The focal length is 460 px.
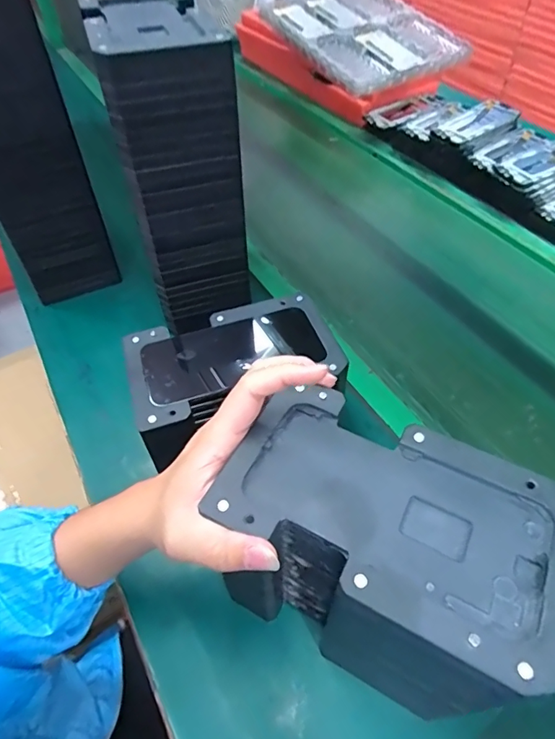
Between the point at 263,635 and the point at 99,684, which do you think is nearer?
the point at 263,635

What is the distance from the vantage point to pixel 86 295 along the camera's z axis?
662 mm

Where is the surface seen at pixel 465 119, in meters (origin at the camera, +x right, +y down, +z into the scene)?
(0.345, -0.460, 0.839)

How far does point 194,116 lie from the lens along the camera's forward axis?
1.329ft

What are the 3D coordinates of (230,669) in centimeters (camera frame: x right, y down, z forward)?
(-3.8, 24.0, 36.9)

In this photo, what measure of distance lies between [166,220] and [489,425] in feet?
1.391

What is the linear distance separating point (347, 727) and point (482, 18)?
2.305 meters

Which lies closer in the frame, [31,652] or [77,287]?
[31,652]

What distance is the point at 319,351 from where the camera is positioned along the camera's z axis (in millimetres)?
415

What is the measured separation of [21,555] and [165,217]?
0.326 m

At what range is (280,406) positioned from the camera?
29.8 centimetres

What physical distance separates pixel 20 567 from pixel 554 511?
1.093 feet

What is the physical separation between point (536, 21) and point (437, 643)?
2.252 meters

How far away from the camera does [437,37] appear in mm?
1022

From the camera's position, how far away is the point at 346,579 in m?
0.231

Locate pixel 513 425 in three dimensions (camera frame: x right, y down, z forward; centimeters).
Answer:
(27.1, 6.4, 52.6)

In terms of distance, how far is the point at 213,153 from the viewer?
1.445 feet

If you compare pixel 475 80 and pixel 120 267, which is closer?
pixel 120 267

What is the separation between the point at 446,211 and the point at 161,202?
0.600 m

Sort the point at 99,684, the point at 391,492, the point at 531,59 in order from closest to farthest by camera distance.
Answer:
the point at 391,492, the point at 99,684, the point at 531,59

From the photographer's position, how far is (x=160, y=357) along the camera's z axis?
418 millimetres

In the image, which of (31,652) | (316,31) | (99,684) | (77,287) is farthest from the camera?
(316,31)

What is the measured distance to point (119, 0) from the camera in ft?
1.552
